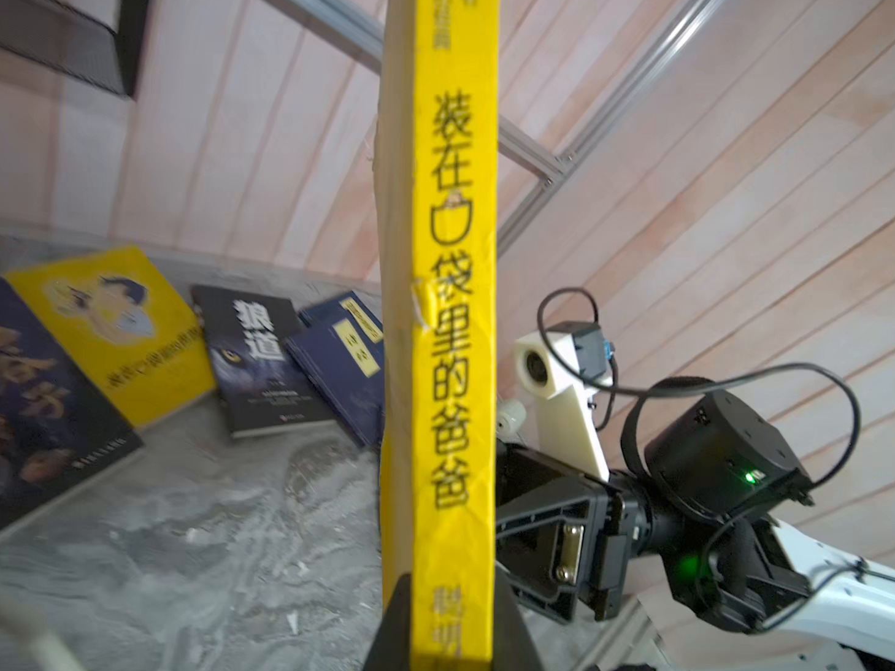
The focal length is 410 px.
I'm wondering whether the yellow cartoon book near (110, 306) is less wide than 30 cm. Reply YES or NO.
YES

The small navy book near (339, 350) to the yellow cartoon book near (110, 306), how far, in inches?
The distance is about 10.7 in.

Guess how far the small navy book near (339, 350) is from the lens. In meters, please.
That's 0.625 m.

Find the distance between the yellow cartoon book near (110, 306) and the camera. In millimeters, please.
Around 469 mm.

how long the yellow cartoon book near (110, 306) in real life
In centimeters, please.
I'd guess 20.8 cm.

